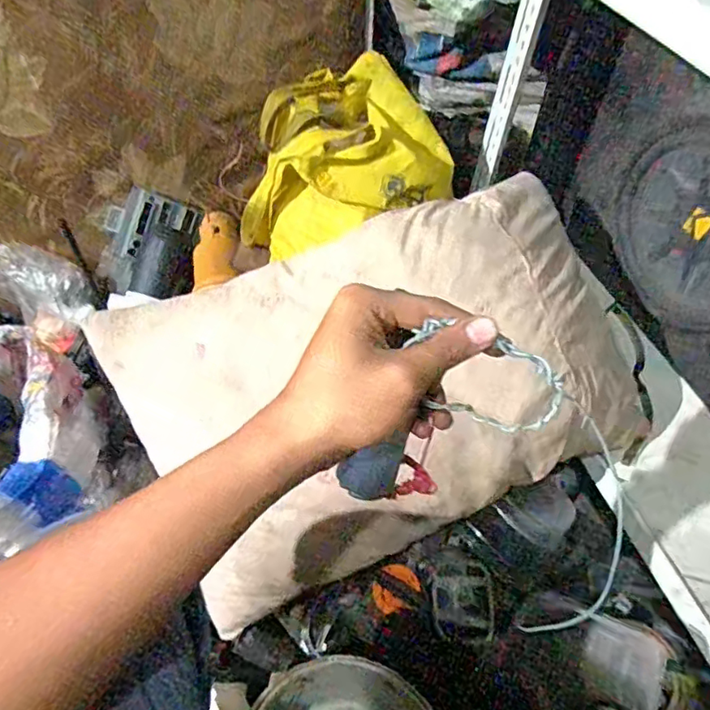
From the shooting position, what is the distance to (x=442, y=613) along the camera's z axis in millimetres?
672

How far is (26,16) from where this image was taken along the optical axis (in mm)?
674

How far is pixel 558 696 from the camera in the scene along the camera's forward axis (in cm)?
60.9

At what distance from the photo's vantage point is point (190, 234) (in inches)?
32.62

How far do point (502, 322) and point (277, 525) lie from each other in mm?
314

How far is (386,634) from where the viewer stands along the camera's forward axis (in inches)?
26.52

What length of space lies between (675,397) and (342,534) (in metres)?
0.488

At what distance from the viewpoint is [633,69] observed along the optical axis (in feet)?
2.285

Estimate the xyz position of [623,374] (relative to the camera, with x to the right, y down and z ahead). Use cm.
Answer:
(30.9, 2.2, 65.1)

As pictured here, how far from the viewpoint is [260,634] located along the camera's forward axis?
644 millimetres

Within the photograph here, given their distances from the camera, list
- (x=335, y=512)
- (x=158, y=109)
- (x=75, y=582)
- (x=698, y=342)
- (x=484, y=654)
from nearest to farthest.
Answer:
1. (x=75, y=582)
2. (x=335, y=512)
3. (x=484, y=654)
4. (x=698, y=342)
5. (x=158, y=109)

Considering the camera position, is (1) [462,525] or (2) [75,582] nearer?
(2) [75,582]

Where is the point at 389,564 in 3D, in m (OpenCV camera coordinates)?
(0.043, 0.259, 0.700)

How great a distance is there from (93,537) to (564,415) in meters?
0.469

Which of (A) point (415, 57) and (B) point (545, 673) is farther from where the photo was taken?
(A) point (415, 57)

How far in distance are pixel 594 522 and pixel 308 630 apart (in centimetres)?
36.2

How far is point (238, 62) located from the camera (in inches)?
30.95

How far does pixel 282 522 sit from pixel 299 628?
0.168 m

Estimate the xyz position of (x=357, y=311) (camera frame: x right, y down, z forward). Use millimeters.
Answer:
(1, -23, 296)

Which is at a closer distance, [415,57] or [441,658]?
[441,658]

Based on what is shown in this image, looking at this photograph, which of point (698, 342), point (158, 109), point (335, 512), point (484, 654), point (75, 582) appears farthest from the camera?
point (158, 109)

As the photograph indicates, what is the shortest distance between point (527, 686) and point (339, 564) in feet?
0.814

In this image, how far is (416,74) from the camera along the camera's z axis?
0.914 m
